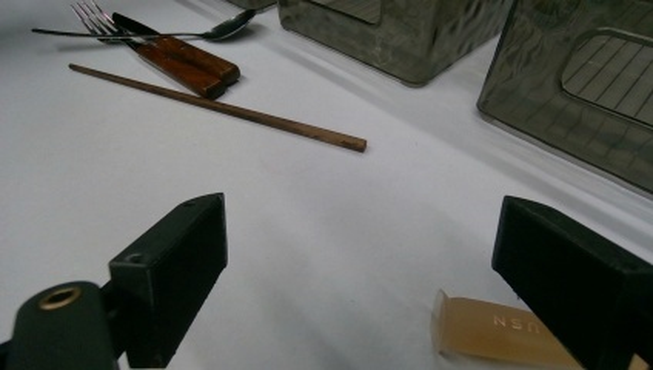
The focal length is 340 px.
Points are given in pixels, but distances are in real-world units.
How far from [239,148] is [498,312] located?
5.90 inches

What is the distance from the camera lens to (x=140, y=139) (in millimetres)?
204

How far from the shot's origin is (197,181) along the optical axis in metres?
0.18

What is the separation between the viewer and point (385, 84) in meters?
0.23

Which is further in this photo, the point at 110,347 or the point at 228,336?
the point at 228,336

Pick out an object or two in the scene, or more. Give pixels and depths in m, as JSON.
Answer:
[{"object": "spoon", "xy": [230, 26], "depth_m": 0.274}, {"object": "wooden-handled fork", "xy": [154, 50], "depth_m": 0.259}, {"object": "pale tan handle", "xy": [493, 330], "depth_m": 0.109}]

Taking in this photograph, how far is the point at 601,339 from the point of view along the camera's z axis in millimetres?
62

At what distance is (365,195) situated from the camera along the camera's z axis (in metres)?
0.17

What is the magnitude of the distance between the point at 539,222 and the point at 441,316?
0.183 ft

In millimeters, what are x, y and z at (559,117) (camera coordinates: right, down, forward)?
(116, -34, 165)

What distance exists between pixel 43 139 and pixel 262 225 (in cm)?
16.5

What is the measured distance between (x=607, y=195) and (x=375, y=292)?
0.12m

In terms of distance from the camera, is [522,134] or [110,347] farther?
[522,134]

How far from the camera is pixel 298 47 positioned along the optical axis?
0.870 ft

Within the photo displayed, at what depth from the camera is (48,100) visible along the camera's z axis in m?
0.24

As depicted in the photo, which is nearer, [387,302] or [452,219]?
[387,302]

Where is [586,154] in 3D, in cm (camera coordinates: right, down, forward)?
(13.1, -1.6, 16.6)

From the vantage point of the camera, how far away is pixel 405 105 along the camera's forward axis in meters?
0.21
